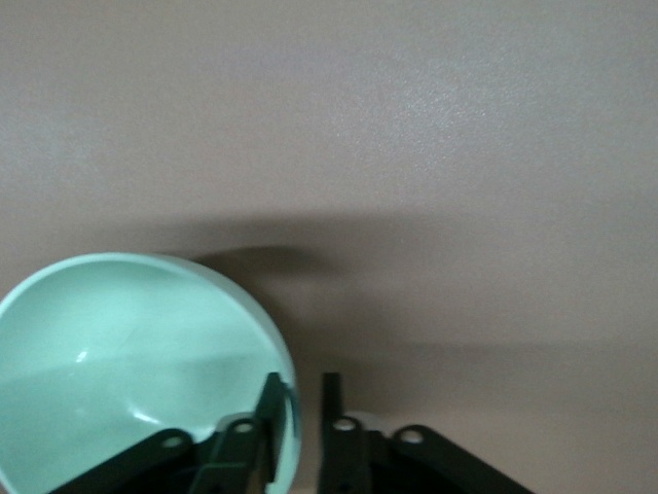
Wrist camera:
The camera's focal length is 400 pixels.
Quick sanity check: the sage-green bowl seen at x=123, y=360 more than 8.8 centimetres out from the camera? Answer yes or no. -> yes
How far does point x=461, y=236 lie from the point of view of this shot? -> 18.4 centimetres
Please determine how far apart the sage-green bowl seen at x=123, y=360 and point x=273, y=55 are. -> 16.0 centimetres
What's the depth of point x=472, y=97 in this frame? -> 17.3 centimetres
